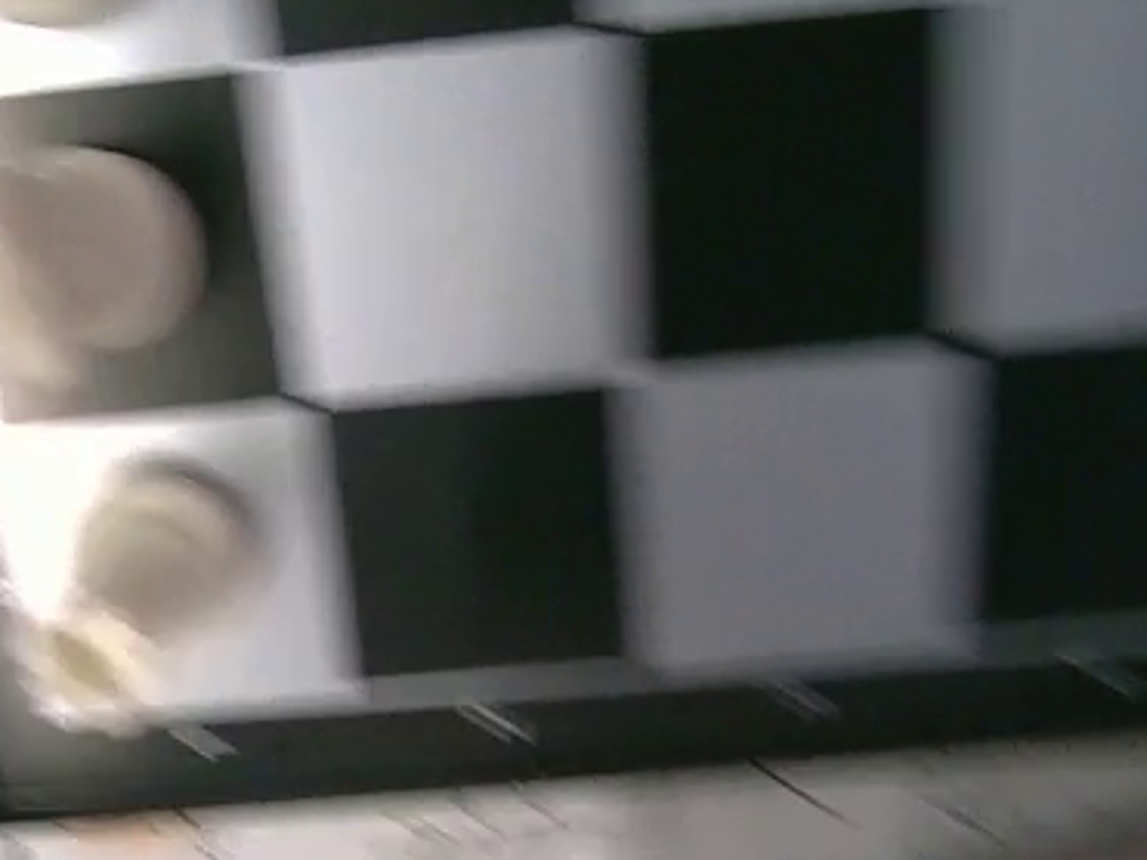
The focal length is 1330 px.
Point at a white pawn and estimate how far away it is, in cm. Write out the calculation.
Pixel: (171, 536)
Endpoints: (75, 554), (184, 636)
Span in the image = √((184 − 75)² + (636 − 554)²) = 136 px
Physical span ≈ 1.4 cm
Distance = focal length × physical span ÷ span in the image = 1330 × 1.4 ÷ 136 = 13.7 cm
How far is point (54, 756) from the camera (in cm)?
14.3
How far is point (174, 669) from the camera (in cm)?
13.9
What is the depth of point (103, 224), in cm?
11.4
